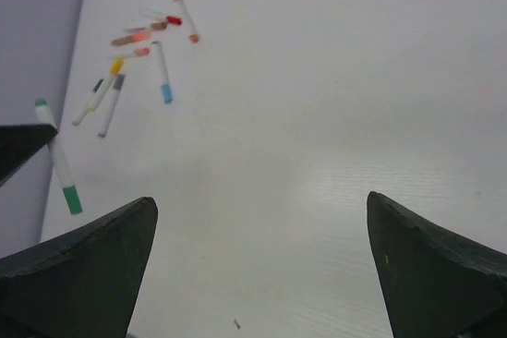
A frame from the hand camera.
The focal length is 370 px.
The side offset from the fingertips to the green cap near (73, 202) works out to 201 mm to the left.
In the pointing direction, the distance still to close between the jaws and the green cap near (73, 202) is 123 mm.
